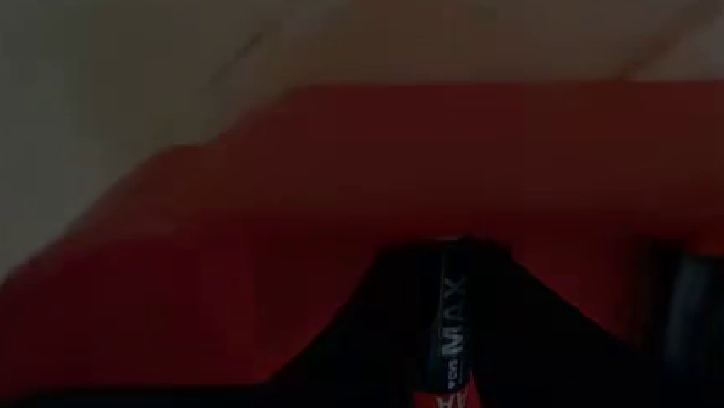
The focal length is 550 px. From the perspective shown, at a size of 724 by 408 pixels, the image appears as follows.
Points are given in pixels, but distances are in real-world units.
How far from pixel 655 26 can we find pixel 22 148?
119mm

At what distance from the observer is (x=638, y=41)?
0.319 ft

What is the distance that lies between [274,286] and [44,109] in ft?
0.19

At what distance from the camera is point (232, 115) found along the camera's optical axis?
0.334 ft

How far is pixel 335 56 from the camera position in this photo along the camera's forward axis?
0.10m

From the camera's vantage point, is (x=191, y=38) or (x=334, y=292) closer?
(x=191, y=38)

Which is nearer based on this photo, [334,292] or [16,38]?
[16,38]

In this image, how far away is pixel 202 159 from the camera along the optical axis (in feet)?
0.35

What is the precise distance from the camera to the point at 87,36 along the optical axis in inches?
3.74

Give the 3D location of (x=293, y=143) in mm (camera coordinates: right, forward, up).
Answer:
(-13, 109, 12)

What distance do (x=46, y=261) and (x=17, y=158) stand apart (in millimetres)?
23

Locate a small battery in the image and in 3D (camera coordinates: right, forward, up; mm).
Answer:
(450,336), at (17, 101, -24)

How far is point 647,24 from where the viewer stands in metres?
0.10

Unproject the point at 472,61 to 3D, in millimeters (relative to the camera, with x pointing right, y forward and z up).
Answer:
(20, 98, 26)

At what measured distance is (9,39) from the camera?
9.5 centimetres

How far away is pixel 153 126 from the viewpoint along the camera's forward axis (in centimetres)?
10.2
